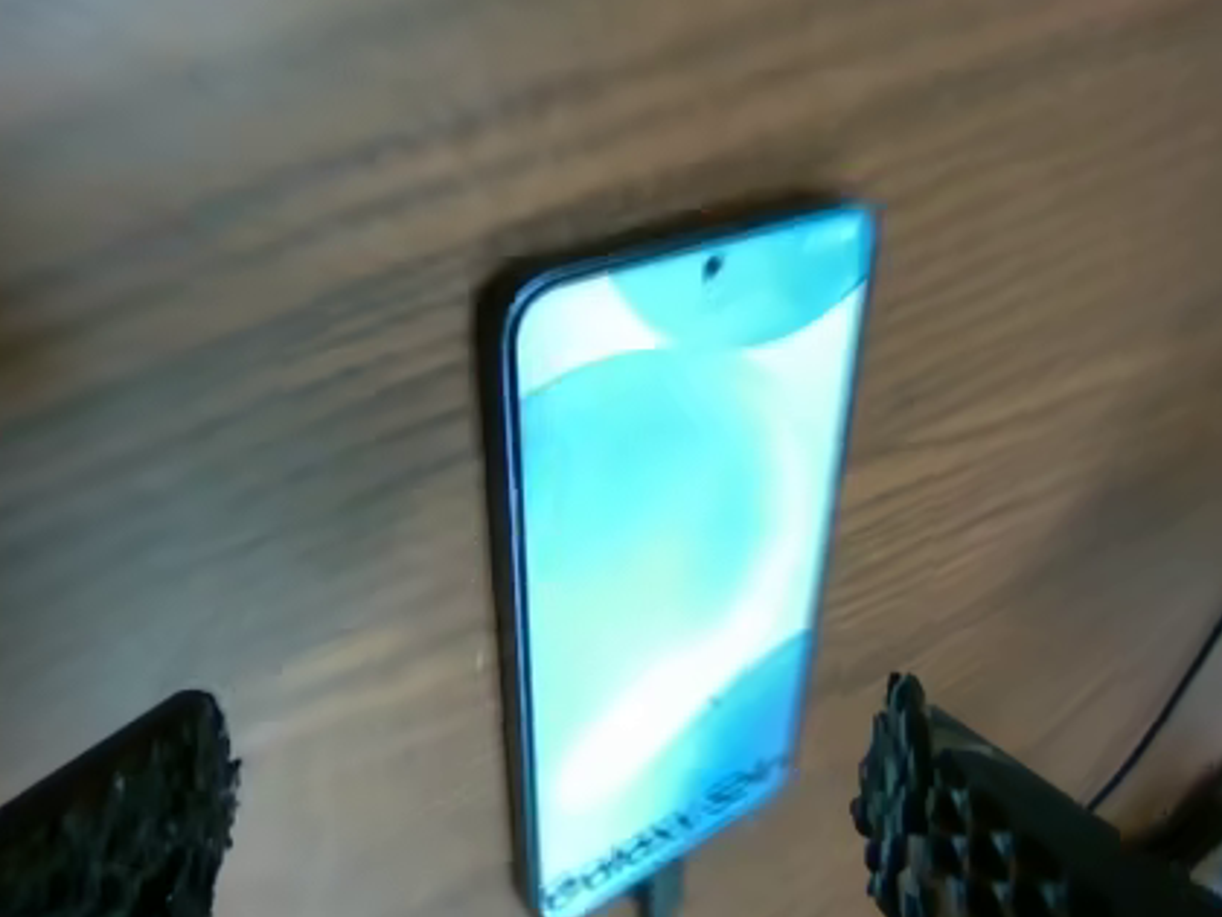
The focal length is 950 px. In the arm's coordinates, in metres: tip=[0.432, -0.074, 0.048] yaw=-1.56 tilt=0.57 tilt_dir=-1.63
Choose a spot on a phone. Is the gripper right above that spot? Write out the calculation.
Phone: at (688, 554)
Spot straight below the gripper: (343, 478)
Gap right in the picture: about 0.062 m
Gap up in the picture: about -0.034 m
Picture right, in the arm's axes = (cos(yaw), sin(yaw)) = (cos(-1.56), sin(-1.56)) = (0.011, -1.000)
Picture up, in the arm's axes = (-sin(yaw), cos(yaw)) = (1.000, 0.011)
Move = gap right * picture right + gap up * picture up = 0.062 * (0.011, -1.000) + (-0.034) * (1.000, 0.011) = (-0.033, -0.062) m
New position = tip + move = (0.432, -0.074) + (-0.033, -0.062) = (0.399, -0.136) m
Length of the move = sqrt((-0.033)^2 + (-0.062)^2) = 0.070 m
Lined up (within 0.02 m)? 0.070 >= 0.02, so no
